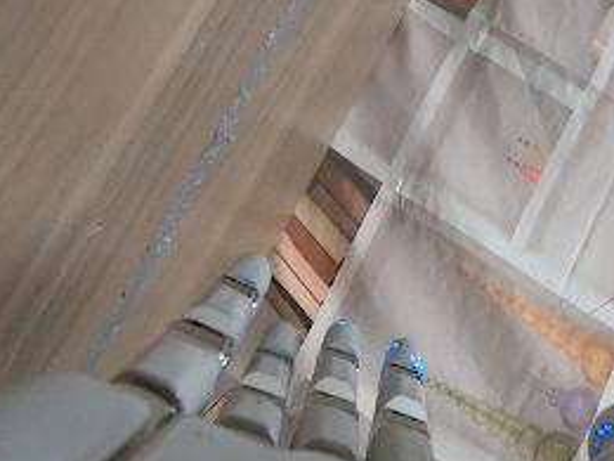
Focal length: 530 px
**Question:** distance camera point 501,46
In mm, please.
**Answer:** 589

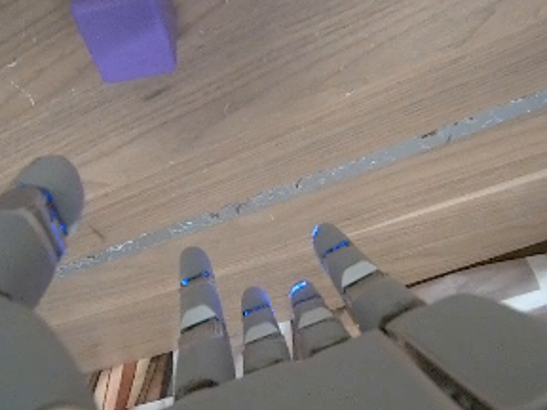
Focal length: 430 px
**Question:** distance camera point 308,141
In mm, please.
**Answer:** 343

